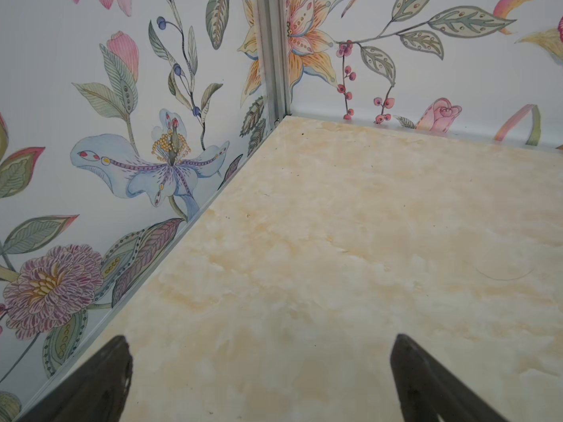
The depth of the surface at column 225, row 182 is 46.0 centimetres.
The distance between the lens and the surface at column 488, row 177 is 35.2 centimetres.
The range offset of the surface at column 281, row 31 beyond the surface at column 146, row 385 is 23.2 centimetres.
Between the surface at column 420, row 210 and the surface at column 313, row 115, the one more in the foreground is the surface at column 420, row 210.
From the lens, the surface at column 488, row 30 is about 35.5 centimetres away.
